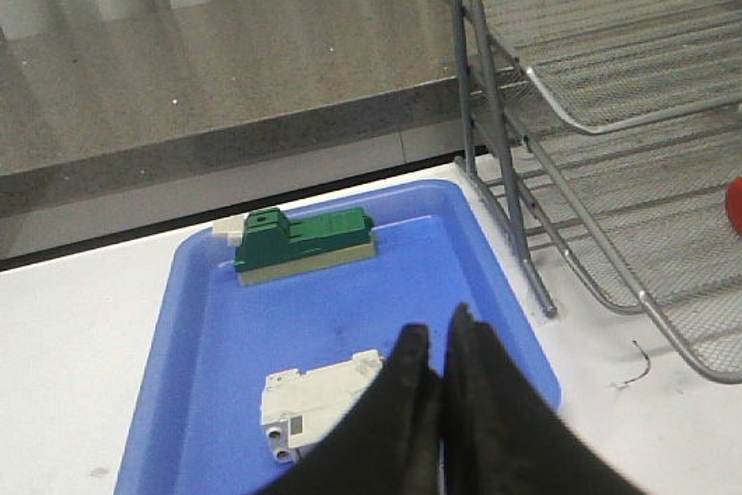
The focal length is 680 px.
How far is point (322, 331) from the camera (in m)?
0.528
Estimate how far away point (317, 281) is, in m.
0.585
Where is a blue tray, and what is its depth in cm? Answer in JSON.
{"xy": [198, 456], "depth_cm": 43.7}
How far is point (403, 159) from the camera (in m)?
0.742
